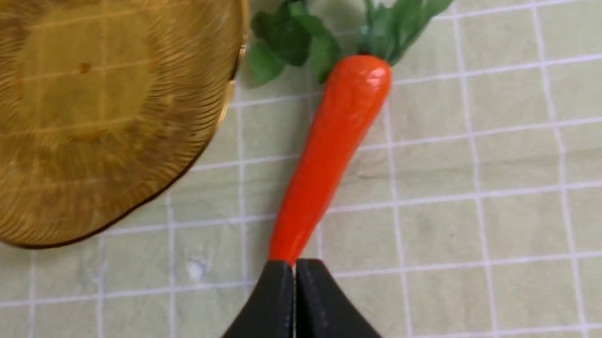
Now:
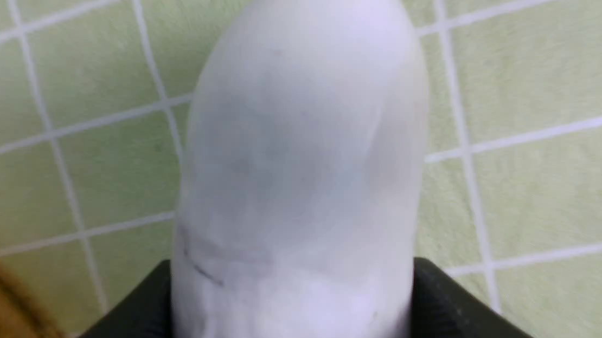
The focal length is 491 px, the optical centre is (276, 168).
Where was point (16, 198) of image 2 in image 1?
out of view
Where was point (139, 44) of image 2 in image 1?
out of view
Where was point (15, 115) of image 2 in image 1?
out of view
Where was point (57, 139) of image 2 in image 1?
out of view
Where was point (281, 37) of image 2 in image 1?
out of view
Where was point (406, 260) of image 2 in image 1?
on the gripper
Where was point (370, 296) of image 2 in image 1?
out of view
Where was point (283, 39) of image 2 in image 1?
out of view
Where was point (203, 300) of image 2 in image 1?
out of view
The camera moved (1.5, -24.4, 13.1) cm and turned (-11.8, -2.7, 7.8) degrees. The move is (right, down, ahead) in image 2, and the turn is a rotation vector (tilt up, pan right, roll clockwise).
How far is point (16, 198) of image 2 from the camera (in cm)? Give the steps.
Same point in image 1: out of view, so can't triangulate
Depth ≈ 18.8 cm
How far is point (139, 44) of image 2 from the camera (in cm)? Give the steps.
Same point in image 1: out of view, so can't triangulate
Depth ≈ 17.0 cm
